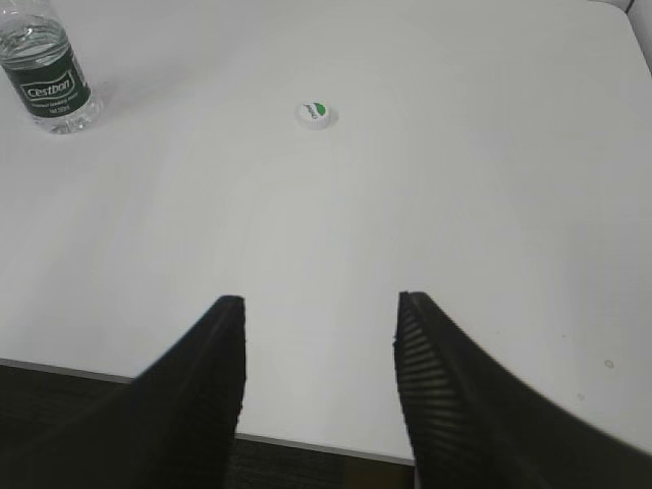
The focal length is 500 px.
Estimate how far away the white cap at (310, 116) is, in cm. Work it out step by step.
Real span ≈ 3.2 cm
Endpoints: (296, 116), (329, 116)
Span in pixels = 329 - 296 = 33 px
Depth = focal length · real span / span in pixels = 500 · 3.2 / 33 = 48.5 cm
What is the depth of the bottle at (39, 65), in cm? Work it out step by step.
Real span ≈ 5.4 cm
Endpoints: (10, 80), (71, 49)
Span in pixels = √((71 - 10)² + (80 - 49)²) = 68 px
Depth = focal length · real span / span in pixels = 500 · 5.4 / 68 = 39.7 cm
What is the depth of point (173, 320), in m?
0.367
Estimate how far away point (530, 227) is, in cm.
43.7
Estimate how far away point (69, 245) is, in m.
0.400
